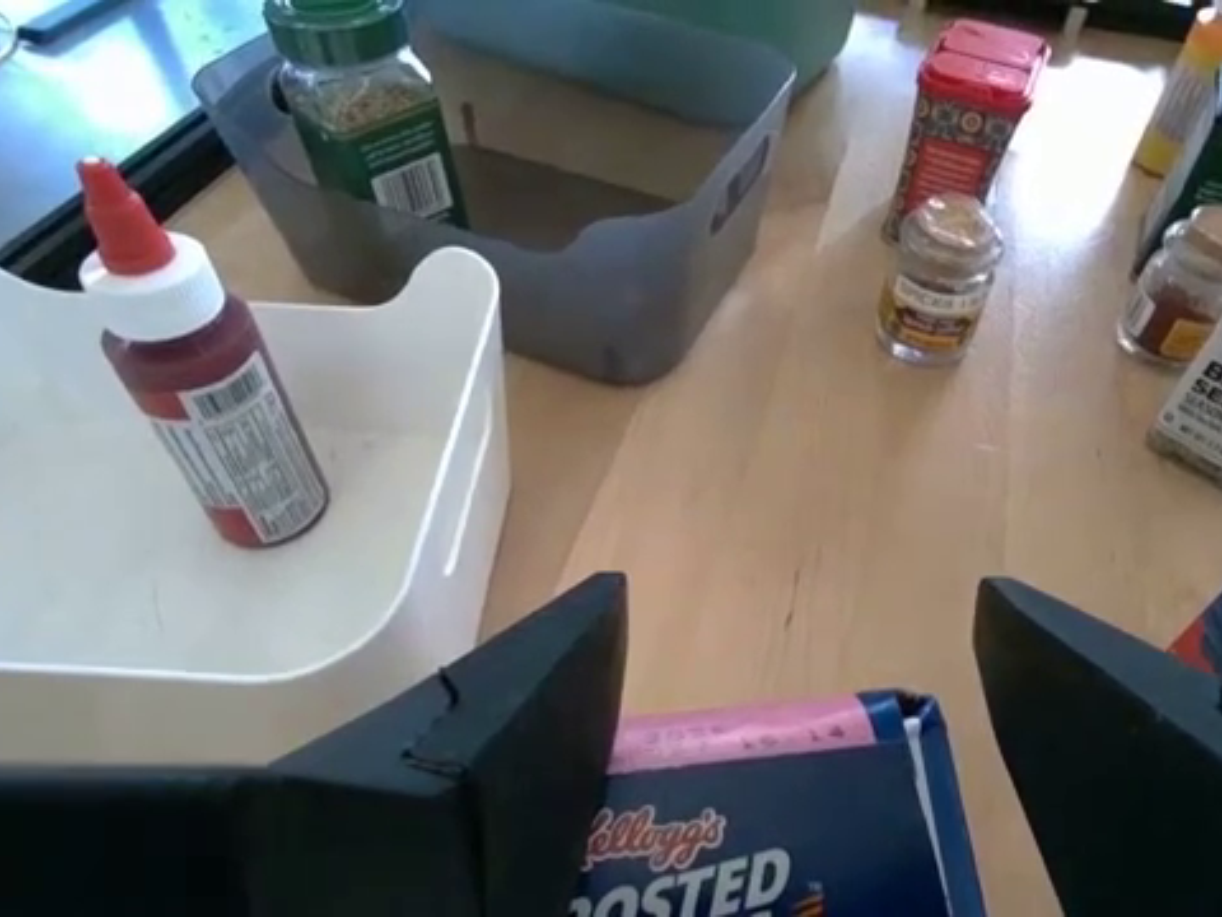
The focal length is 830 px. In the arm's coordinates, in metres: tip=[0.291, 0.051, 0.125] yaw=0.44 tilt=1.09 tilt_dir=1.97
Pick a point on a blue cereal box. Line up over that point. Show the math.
Blue cereal box: pixel (767, 816)
Spot straight below the gripper: (724, 897)
Gap right in the image ≈ -0.004 m
Gap up in the image ≈ -0.023 m (measured in the arm's xy plane; from this camera angle, the point appears above the landing spot)
Image right, in the arm's axes = (cos(yaw), sin(yaw)) = (cos(0.44), sin(0.44)) = (0.905, 0.426)
Image up, in the arm's axes = (-sin(yaw), cos(yaw)) = (-0.426, 0.905)
Move = gap right * image right + gap up * image up = -0.004 * (0.905, 0.426) + (-0.023) * (-0.426, 0.905) = (0.006, -0.023) m
New position = tip + move = (0.291, 0.051) + (0.006, -0.023) = (0.297, 0.028) m
Length of the move = sqrt(0.006^2 + (-0.023)^2) = 0.024 m
Lined up already (within 0.02 m)? 0.024 >= 0.02, so no
